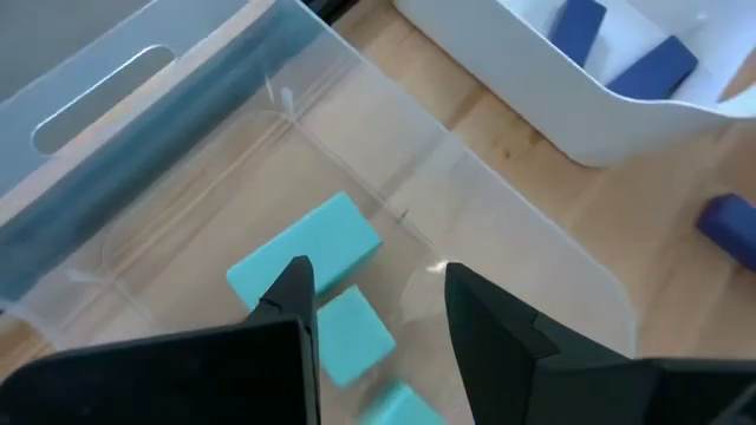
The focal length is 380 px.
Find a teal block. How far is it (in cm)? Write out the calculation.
Location: (356, 338)
Opposite edges: (324, 305), (369, 367)
Apparent size = sqrt((369 - 324)^2 + (367 - 305)^2) = 77 px
True size: about 3.0 cm
Distance = focal length * true size / apparent size = 380 * 3.0 / 77 = 14.8 cm
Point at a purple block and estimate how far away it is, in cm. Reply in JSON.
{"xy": [728, 216], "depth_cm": 21.5}
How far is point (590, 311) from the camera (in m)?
0.206
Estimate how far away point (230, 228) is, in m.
0.191
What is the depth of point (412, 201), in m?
0.207
